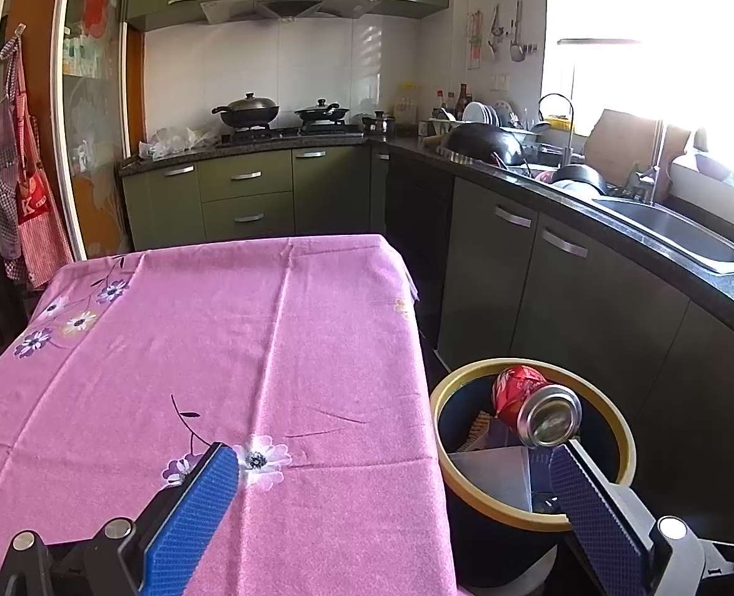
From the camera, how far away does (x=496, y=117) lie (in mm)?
1543

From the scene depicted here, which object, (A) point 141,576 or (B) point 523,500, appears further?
(B) point 523,500

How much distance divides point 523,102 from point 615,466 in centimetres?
161.6

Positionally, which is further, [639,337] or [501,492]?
[639,337]

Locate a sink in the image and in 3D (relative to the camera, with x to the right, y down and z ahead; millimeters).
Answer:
(674, 229), at (781, -205, 748)

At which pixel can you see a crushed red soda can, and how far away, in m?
(533,404), 0.299 m

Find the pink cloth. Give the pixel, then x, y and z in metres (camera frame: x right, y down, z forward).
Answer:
[206,367], at (-0.163, 0.067, 0.361)

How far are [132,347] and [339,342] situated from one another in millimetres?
247

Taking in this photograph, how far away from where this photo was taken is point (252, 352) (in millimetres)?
383

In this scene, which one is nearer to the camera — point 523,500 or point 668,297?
point 523,500

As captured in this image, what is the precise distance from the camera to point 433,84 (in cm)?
202.8

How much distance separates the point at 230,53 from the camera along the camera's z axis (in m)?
1.844

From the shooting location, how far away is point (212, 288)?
513 mm

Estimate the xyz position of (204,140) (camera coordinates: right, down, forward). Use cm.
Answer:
(-92.3, -91.0, 192.5)

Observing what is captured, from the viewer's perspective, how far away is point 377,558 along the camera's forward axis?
195 millimetres

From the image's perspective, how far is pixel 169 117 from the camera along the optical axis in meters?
1.908

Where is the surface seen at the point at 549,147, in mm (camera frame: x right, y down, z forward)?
(677, -593, 1268)

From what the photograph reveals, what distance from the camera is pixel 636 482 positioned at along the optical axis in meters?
0.523

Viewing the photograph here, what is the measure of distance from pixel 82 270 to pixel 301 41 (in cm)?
202.5

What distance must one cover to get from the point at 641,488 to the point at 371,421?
1.946 feet
